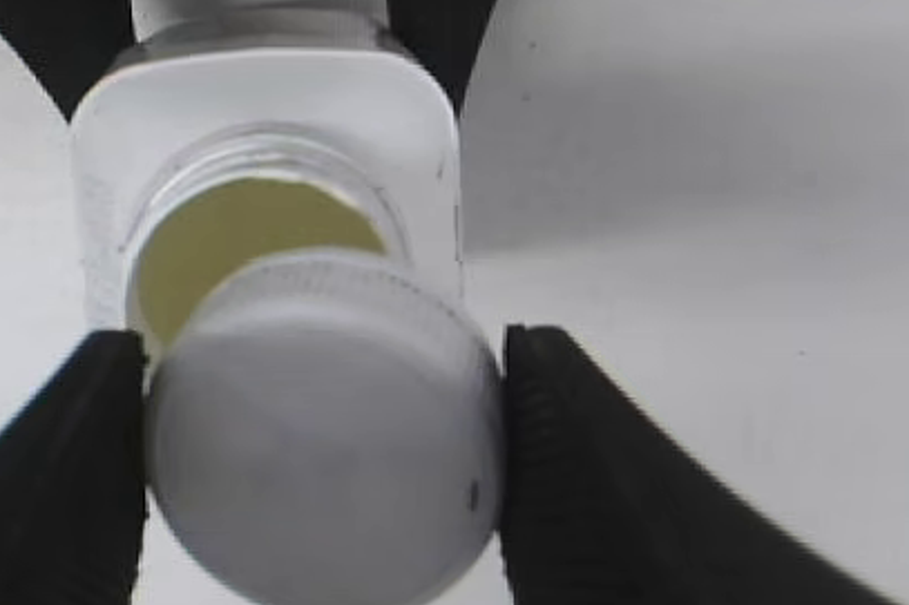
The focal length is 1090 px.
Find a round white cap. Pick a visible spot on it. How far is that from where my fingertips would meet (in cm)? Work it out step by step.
Where the fingertips would meet: at (327, 414), depth ≈ 12.1 cm
Round white cap: at (324, 405), depth ≈ 10.7 cm
Forward = object depth − fingertip depth = 10.7 − 12.1 = -1.4 cm
Right of the fingertips ≈ 0.0 cm
Down from the fingertips ≈ -0.4 cm
Distance = √(forward² + right² + down²) = √((-1.4)² + 0.0² + (-0.4)²) = 1.5 cm
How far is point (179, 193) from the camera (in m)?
0.136
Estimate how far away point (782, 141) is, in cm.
24.2
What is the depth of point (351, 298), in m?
0.108
